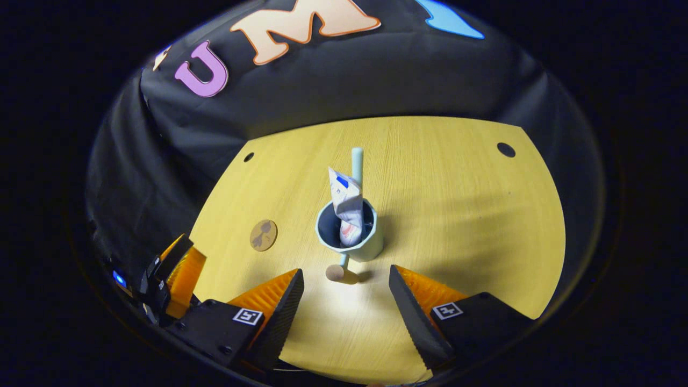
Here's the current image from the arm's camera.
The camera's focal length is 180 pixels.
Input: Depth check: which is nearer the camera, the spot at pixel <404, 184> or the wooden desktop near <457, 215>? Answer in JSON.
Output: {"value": "wooden desktop near <457, 215>"}
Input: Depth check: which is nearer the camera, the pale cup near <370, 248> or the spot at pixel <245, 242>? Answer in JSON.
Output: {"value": "pale cup near <370, 248>"}
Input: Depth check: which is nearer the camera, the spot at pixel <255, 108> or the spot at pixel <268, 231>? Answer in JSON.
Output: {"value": "spot at pixel <268, 231>"}
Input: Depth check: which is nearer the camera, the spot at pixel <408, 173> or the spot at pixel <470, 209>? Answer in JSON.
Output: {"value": "spot at pixel <470, 209>"}
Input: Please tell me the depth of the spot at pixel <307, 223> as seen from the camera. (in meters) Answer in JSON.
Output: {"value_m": 0.351}
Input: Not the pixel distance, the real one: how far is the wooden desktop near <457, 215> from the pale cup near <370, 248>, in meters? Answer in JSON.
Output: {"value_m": 0.178}
